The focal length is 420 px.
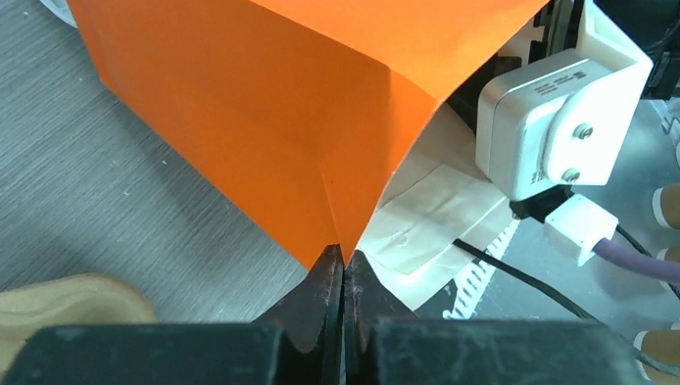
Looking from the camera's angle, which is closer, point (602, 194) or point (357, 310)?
point (357, 310)

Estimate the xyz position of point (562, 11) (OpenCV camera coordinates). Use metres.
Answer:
(0.087, -0.071, 0.164)

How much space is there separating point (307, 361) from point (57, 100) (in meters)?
0.32

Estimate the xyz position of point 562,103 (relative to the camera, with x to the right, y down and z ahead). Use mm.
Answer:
(70, -28, 132)

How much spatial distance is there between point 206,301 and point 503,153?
245 mm

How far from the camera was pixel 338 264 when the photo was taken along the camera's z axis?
0.396 ft

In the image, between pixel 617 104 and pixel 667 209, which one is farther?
pixel 667 209

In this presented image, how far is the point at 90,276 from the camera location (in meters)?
0.22

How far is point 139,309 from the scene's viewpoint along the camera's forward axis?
22.7cm

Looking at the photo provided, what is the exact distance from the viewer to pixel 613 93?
13.2 cm

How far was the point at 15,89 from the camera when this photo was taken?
28.1 centimetres

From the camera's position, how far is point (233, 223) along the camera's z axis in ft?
1.09

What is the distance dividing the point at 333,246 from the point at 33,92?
26.3cm

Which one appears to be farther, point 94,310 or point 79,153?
point 79,153

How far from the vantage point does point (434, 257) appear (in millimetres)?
379

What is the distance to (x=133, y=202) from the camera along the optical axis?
0.30 metres

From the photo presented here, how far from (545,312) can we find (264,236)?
0.34 m
